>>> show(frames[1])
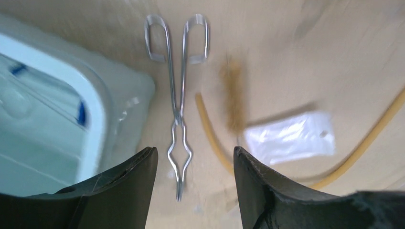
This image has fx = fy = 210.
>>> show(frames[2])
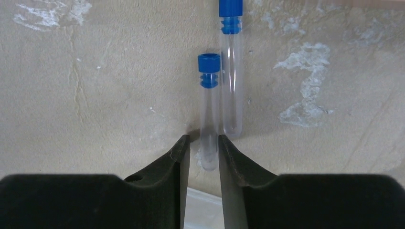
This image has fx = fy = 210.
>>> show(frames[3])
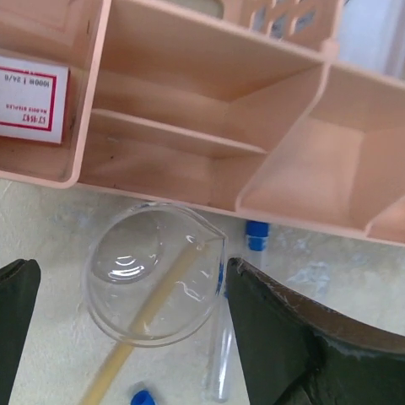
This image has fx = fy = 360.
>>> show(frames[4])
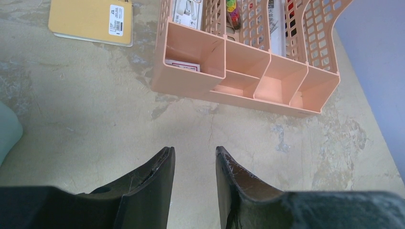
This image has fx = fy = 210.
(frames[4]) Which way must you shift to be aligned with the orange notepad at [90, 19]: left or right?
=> left
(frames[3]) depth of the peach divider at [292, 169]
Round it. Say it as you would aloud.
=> eight inches
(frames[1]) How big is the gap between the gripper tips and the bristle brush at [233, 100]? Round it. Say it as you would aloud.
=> five inches
